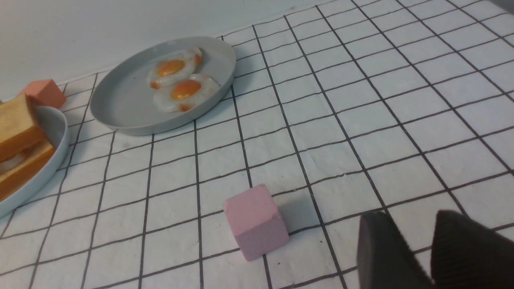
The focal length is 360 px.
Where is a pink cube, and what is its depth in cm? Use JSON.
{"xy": [258, 226], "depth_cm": 24.2}
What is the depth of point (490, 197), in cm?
25.6
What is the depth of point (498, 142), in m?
0.29
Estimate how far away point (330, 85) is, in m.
0.39
